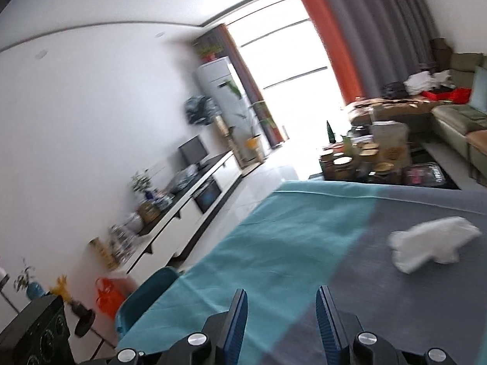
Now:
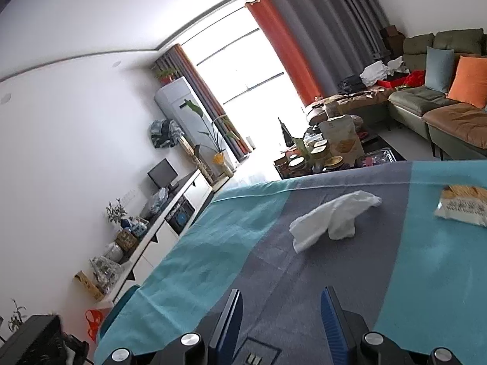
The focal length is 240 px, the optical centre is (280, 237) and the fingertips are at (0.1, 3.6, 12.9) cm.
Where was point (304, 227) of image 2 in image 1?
[409, 246]
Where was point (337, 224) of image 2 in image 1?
[443, 249]
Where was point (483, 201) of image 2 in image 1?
out of view
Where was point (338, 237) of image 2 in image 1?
[443, 262]
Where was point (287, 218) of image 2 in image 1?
[377, 229]
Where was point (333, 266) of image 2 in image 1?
[435, 291]
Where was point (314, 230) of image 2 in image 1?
[420, 251]
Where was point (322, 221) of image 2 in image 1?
[428, 243]
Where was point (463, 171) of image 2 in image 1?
out of view
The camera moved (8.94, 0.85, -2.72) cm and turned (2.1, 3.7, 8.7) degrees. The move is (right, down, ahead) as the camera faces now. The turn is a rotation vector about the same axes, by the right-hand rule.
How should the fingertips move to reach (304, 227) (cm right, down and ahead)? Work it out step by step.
Same point in image 1: (409, 246)
Lens distortion: too large to triangulate
Depth by eye ≈ 25.0 cm
Right of the camera = (x - centre x) × depth / focal length = (304 - 280) × 25.0 / 240 = 2.5 cm
Down from the camera = (y - centre y) × depth / focal length = (227 - 237) × 25.0 / 240 = -1.0 cm
From the fingertips = (right, down, depth) - fingertips = (2.5, -1.0, 25.0) - (0.1, 3.6, 12.9) = (2.4, -4.6, 12.1) cm
Between the fingers? no
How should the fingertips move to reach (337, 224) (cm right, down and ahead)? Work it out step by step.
Same point in image 1: (443, 249)
Lens distortion: too large to triangulate
Depth by eye ≈ 23.3 cm
Right of the camera = (x - centre x) × depth / focal length = (337 - 280) × 23.3 / 240 = 5.5 cm
Down from the camera = (y - centre y) × depth / focal length = (224 - 237) × 23.3 / 240 = -1.3 cm
From the fingertips = (right, down, depth) - fingertips = (5.5, -1.3, 23.3) - (0.1, 3.6, 12.9) = (5.4, -4.9, 10.4) cm
Between the fingers? no
